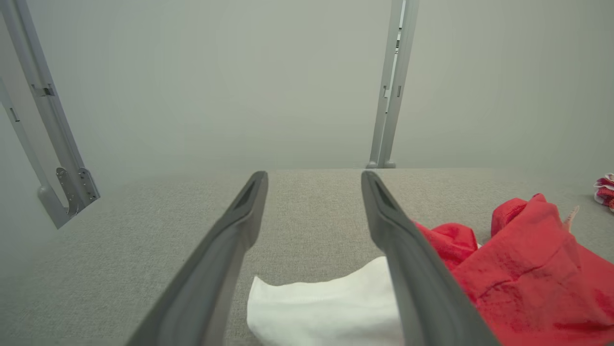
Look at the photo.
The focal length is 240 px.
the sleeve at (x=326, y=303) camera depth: 0.167 m
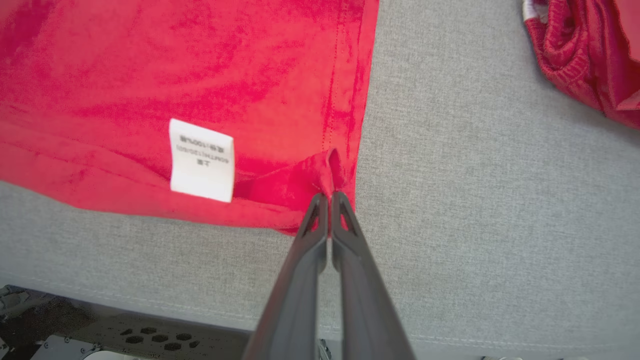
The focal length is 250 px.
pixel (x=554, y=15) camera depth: 0.176 m
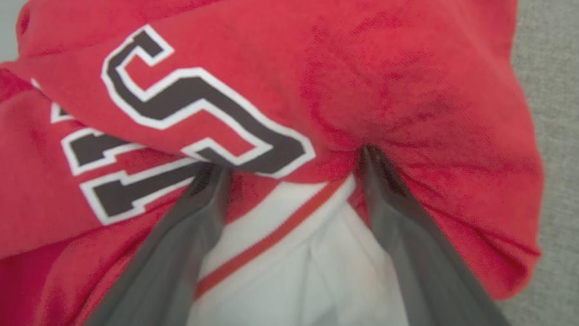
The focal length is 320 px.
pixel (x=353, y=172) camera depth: 0.095 m
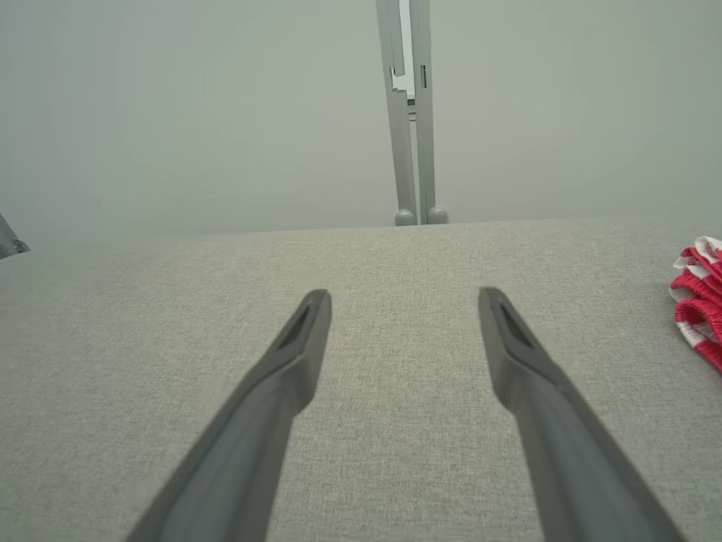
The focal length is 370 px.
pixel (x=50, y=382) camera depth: 0.308 m
